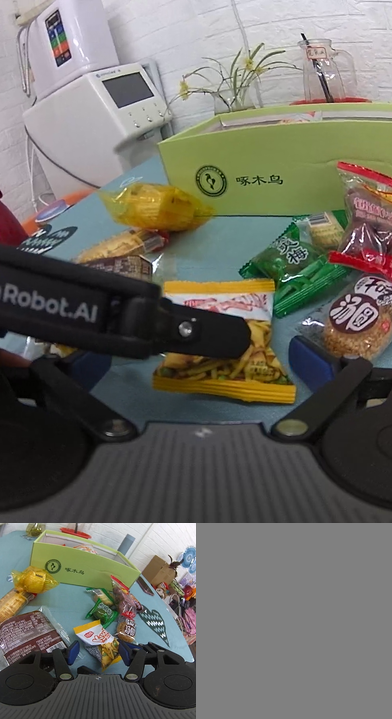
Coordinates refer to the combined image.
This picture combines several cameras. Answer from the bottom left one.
- Let me know whether point [93, 636] is farther from the camera than 30 cm. (yes/no)
- No
- Between the yellow snack packet @ [103, 643] and the green box @ [82, 566], which is nearer the lens?
- The yellow snack packet
- Which is nearer to the camera, would you say: point [184, 633] or the teal tablecloth @ [67, 601]?
- The teal tablecloth @ [67, 601]
- Which of these is closer to the viewer: point [81, 568] or point [179, 579]?
- Point [81, 568]
- What's the z-distance of point [63, 544] from the camera?
- About 28.6 cm
